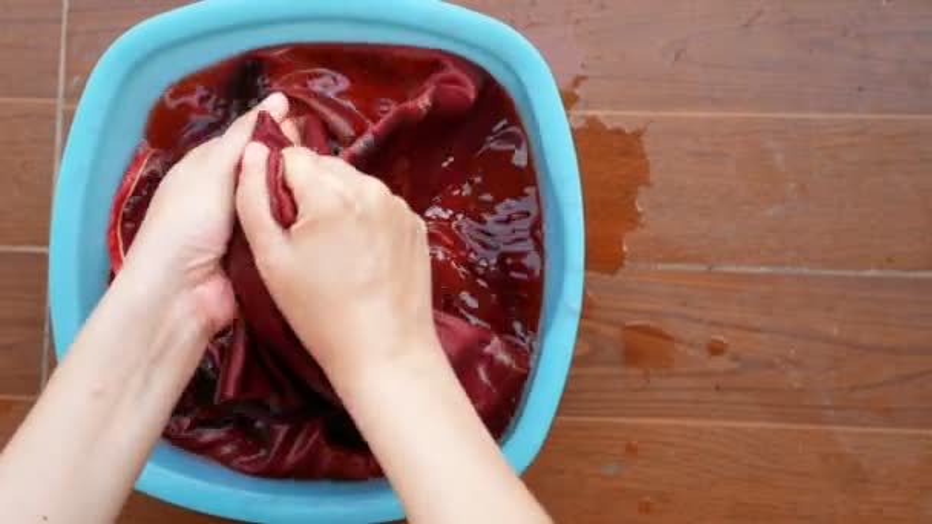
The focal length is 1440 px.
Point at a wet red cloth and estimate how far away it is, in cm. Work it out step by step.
Pixel: (422, 166)
Edges: (262, 472), (431, 52)
Size in pixels = sqrt((431 - 262)**2 + (472 - 52)**2) = 453 px
True size ~ 28.0 cm
Distance from the camera = focal length * true size / size in pixels = 1440 * 28.0 / 453 = 89.0 cm
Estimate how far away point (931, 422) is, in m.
0.958
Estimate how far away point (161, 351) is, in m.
0.754
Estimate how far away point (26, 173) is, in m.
0.957
